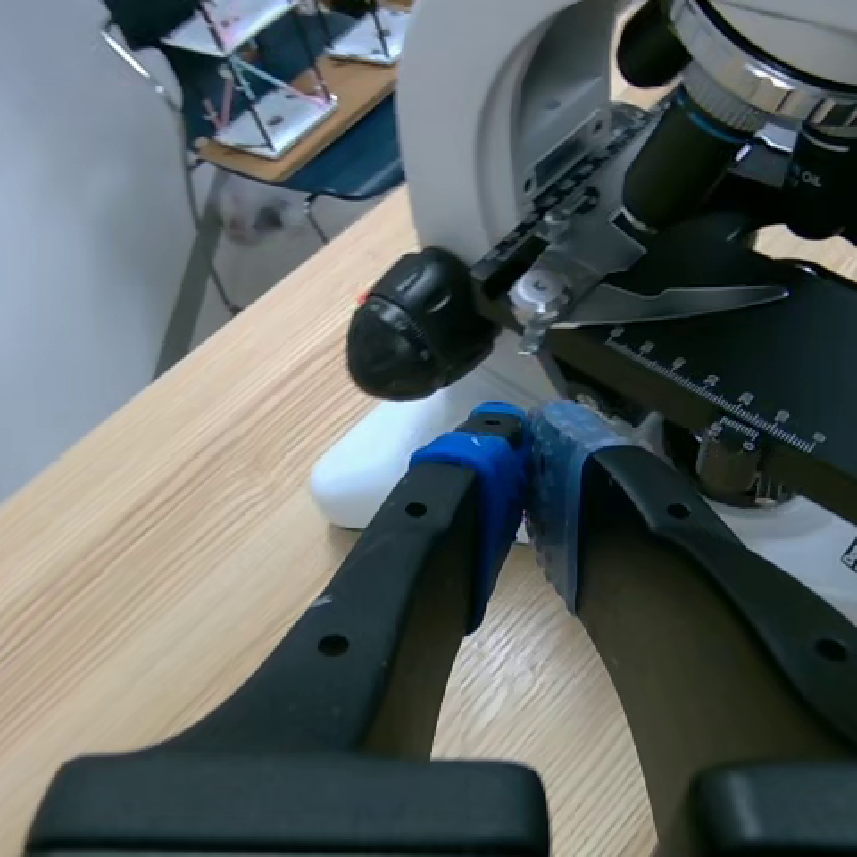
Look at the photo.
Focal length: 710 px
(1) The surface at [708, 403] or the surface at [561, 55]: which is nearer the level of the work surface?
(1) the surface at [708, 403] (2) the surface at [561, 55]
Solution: (1) the surface at [708, 403]
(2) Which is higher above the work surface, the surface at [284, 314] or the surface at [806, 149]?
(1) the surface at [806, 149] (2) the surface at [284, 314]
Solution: (1) the surface at [806, 149]
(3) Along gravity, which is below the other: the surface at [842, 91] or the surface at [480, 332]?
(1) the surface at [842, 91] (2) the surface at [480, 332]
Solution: (2) the surface at [480, 332]
